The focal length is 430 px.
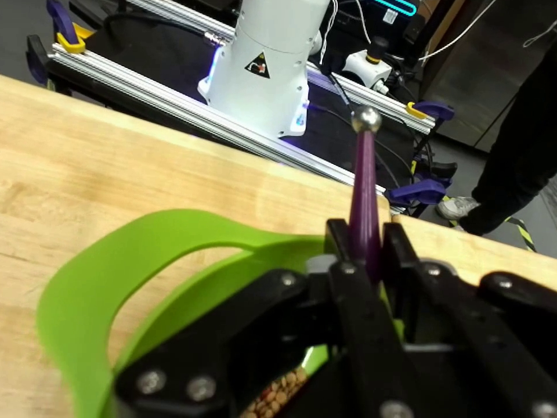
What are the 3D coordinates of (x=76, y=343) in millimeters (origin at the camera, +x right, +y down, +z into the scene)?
(-66, 45, 143)

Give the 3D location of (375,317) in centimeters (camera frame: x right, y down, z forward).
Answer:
(2.2, 2.5, 9.6)

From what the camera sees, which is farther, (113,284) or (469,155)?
(469,155)

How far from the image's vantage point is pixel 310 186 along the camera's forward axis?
354 millimetres

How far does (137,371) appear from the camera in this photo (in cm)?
8.7

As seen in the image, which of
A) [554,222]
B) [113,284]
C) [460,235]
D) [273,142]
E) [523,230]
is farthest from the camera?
[554,222]

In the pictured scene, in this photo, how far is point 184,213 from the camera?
18.9cm

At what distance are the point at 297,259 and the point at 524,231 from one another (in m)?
2.368

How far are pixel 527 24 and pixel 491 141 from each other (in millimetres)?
635

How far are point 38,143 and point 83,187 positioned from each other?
0.050 meters

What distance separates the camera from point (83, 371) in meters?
0.136

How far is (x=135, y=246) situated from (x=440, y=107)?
735mm

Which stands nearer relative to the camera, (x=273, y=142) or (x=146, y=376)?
(x=146, y=376)

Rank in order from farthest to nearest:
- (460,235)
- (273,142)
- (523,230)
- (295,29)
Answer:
(523,230)
(273,142)
(295,29)
(460,235)

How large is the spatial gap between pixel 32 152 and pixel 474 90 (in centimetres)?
255.2

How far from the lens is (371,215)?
0.160 metres

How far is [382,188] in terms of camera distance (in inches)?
24.42

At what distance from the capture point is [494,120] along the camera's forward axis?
243.0cm

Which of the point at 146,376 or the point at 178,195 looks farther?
the point at 178,195

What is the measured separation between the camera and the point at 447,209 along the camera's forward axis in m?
1.997

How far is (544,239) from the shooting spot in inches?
87.73

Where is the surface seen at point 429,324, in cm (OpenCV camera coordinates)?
(4.0, 3.0, 11.0)

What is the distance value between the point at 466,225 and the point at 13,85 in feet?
5.910
